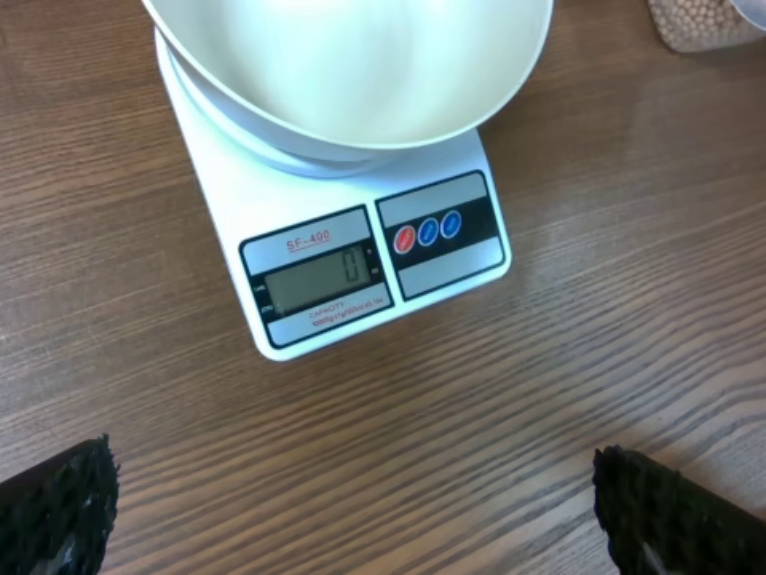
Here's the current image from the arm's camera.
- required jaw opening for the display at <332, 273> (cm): 2.0
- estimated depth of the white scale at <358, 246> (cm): 26.4
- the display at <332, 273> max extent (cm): 5.2
